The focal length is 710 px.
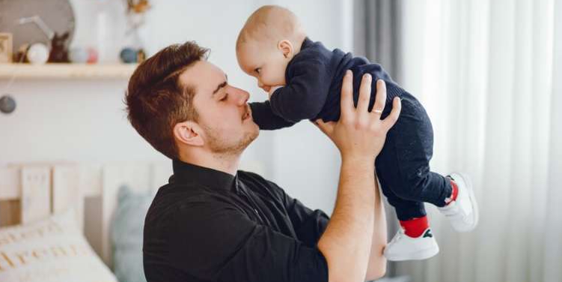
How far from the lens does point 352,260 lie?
1415 mm

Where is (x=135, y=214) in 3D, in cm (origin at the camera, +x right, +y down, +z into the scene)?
(-66, 34, 323)

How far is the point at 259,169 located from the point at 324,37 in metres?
0.76

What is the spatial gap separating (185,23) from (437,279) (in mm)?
1761

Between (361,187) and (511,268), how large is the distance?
1.44 m

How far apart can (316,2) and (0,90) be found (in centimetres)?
161

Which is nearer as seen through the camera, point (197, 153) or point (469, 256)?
point (197, 153)

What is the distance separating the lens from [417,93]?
124 inches

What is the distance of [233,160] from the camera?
1689 millimetres

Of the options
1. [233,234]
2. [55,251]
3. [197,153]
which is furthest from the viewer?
[55,251]

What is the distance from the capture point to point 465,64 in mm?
2895

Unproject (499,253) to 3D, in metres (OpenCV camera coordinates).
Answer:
(0.86, 0.44, 2.77)

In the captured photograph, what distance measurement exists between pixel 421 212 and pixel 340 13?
2083 millimetres

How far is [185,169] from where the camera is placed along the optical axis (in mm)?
1624

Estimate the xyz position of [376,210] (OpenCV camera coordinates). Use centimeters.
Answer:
(24, 17, 178)

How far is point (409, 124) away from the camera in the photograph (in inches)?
62.4

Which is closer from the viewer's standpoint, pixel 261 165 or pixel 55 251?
pixel 55 251

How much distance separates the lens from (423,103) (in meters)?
3.14

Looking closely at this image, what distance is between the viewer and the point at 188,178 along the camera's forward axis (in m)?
1.61

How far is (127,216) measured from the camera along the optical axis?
3.24 meters

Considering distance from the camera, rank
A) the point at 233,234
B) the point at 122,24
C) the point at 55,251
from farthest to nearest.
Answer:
the point at 122,24 → the point at 55,251 → the point at 233,234

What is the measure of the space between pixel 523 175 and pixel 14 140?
2248mm

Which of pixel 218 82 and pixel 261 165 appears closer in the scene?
pixel 218 82
